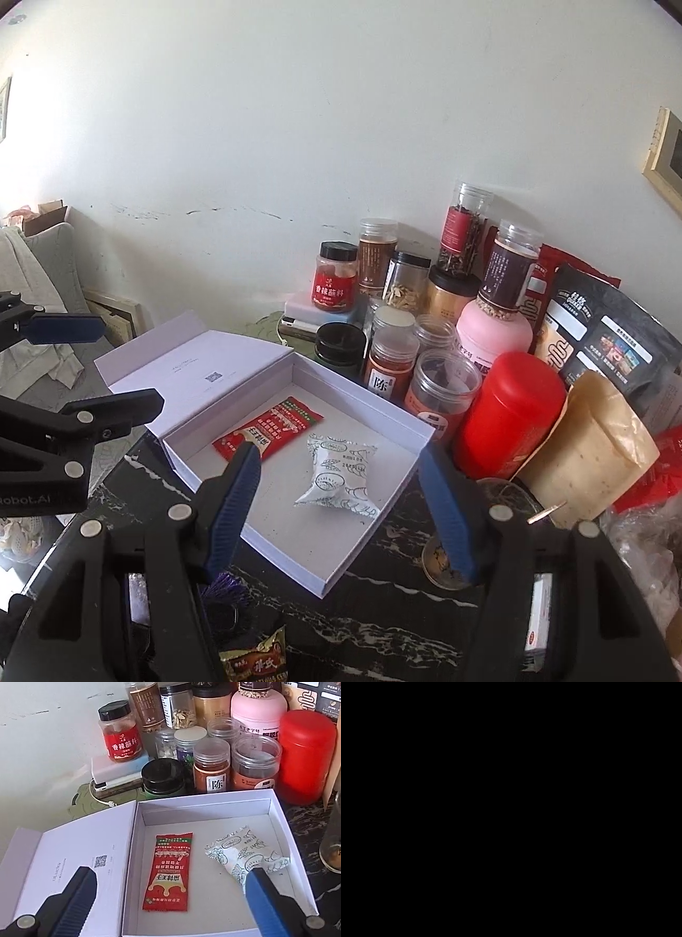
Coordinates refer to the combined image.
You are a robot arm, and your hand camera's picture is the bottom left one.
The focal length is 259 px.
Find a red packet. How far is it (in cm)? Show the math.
Pixel: (169, 872)
Edge pixels: (151, 870), (189, 873)
Apparent span = sqrt((189 - 151)**2 + (873 - 870)**2) = 38 px
Actual span ~ 5.6 cm
Distance from the camera = focal length * actual span / apparent span = 259 * 5.6 / 38 = 38.2 cm
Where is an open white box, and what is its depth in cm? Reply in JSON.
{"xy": [295, 860], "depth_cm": 31.1}
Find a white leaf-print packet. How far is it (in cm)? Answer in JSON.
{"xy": [243, 858], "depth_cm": 32.2}
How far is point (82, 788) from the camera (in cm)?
56.5
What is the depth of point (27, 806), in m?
0.567
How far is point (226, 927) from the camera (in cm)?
30.1
